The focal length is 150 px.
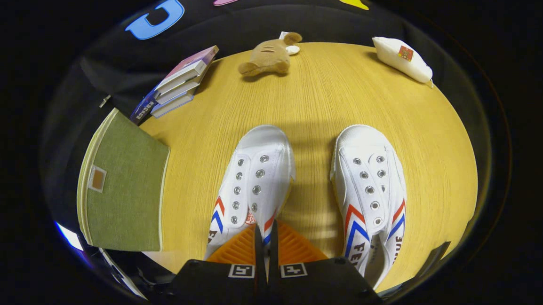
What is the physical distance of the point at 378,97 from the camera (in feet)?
0.73

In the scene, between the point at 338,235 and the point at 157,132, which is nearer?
the point at 338,235

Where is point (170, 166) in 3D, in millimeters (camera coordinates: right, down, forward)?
(-216, 31, 279)

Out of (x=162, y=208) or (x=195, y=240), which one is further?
(x=162, y=208)

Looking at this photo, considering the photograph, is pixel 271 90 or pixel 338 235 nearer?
pixel 338 235

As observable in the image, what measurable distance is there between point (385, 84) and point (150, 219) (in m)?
0.57

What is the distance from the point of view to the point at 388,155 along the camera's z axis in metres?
0.14

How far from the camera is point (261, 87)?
31.8 cm

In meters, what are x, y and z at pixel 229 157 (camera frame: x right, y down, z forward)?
(-0.069, 0.009, 0.248)

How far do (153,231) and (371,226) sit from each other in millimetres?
338

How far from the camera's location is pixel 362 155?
0.484 ft

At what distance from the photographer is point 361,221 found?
0.11 metres

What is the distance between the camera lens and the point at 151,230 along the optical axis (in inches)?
7.22

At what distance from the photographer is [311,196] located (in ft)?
0.61

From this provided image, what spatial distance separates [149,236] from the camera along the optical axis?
0.17m

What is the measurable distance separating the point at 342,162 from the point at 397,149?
0.12 meters

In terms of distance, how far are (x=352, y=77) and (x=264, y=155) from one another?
0.29 m
